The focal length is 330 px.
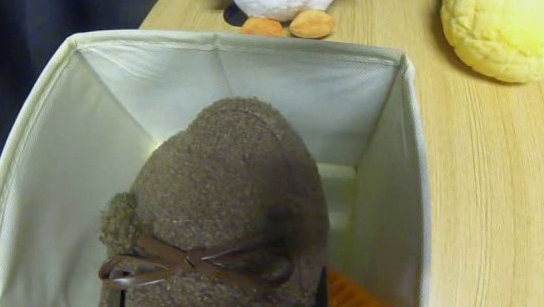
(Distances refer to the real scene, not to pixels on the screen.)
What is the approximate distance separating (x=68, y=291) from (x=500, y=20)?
1.513 ft

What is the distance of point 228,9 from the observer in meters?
0.387

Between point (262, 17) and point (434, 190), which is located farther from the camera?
point (262, 17)

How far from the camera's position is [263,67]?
172 mm

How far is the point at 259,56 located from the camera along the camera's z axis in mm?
164

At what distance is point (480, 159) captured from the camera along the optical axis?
29.1 centimetres

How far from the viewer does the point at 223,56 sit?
0.170 metres

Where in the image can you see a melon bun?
(504,21)

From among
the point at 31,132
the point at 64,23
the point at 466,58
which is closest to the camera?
the point at 31,132

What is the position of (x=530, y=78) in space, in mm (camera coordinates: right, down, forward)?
(294, -97, 282)

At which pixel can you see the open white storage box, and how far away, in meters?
[65,186], 0.186 meters

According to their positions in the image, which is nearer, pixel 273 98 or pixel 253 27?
pixel 273 98

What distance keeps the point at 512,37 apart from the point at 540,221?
0.225 meters

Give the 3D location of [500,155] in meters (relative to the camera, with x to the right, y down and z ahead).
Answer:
(0.242, 0.005, 0.289)

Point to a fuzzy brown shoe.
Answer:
[220,218]

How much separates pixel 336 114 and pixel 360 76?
43 mm

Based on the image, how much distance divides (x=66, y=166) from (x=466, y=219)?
1.102 feet

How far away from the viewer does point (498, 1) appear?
0.247 meters

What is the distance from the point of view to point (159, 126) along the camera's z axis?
0.259m

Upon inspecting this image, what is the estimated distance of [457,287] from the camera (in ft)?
0.792
